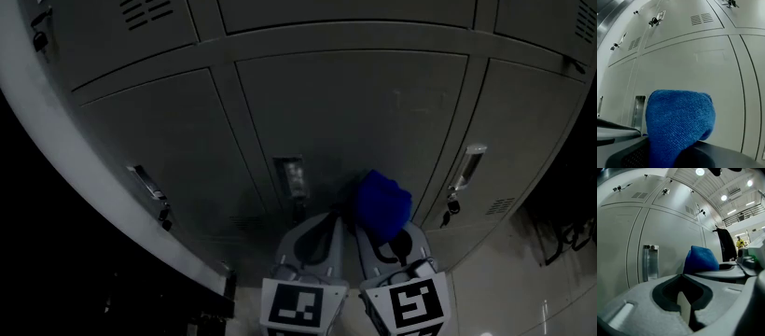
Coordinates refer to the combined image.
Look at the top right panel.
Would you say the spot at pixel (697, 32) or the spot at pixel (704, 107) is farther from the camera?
spot at pixel (697, 32)

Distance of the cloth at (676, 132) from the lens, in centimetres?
6.1

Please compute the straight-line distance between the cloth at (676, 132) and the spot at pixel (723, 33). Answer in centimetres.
23.9

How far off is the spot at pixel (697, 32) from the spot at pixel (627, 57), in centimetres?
28.5

